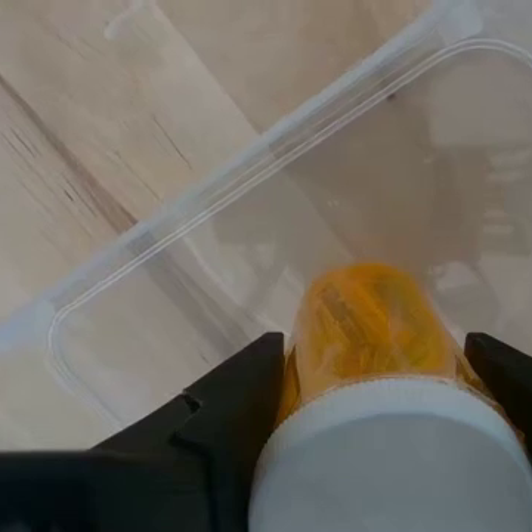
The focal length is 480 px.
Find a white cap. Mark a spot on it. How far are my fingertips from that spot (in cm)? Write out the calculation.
Where the fingertips would meet: at (382, 351), depth ≈ 10.9 cm
White cap: at (395, 457), depth ≈ 6.9 cm
Ahead = object depth - fingertip depth = 6.9 - 10.9 = -4.0 cm
Right of the fingertips ≈ -0.2 cm
Down from the fingertips ≈ 0.8 cm
Distance = √(ahead² + right² + down²) = √((-4.0)² + (-0.2)² + 0.8²) = 4.1 cm
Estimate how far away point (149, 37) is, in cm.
12.2
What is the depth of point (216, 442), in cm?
6.2
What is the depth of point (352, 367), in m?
0.080
